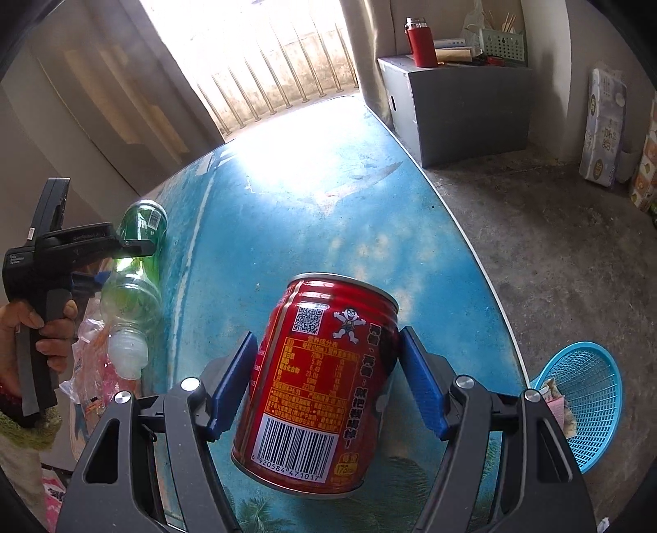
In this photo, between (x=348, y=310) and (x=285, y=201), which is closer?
(x=348, y=310)

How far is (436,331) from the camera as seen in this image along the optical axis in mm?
142

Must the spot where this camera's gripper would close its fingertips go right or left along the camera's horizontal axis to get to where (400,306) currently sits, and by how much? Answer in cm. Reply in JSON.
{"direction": "right", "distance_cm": 4.8}

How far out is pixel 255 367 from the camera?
0.315ft

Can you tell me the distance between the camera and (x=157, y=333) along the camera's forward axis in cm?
22.0

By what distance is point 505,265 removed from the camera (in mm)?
599

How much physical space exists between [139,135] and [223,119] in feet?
4.02

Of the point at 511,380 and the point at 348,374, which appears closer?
the point at 348,374

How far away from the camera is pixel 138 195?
3.565 feet

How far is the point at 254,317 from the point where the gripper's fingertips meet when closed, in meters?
0.08

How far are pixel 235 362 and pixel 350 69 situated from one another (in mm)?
2229

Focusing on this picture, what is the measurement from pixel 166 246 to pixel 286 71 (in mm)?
1982

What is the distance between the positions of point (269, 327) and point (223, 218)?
219 mm

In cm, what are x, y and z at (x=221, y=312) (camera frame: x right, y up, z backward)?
(-9.0, -3.5, -20.5)

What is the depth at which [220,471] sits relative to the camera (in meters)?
0.13

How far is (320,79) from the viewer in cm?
161.7

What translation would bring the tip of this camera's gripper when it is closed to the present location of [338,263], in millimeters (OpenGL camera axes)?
(9, 43, -63)

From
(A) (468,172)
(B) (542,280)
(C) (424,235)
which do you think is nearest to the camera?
(C) (424,235)

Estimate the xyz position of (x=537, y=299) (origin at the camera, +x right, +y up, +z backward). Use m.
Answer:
(0.582, -0.076, -0.512)

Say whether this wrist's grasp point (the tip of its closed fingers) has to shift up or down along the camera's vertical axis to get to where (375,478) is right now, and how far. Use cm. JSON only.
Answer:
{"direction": "down", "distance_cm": 8.1}

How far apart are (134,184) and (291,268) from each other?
138.2cm

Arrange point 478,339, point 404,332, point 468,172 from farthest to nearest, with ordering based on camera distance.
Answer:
point 468,172, point 478,339, point 404,332

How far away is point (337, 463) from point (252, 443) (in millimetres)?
31

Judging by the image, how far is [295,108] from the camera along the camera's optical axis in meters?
1.73

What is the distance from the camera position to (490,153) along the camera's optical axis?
0.81 m

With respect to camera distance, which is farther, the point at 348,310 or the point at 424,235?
the point at 424,235

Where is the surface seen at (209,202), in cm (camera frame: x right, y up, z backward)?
(-16.0, 9.6, -31.5)
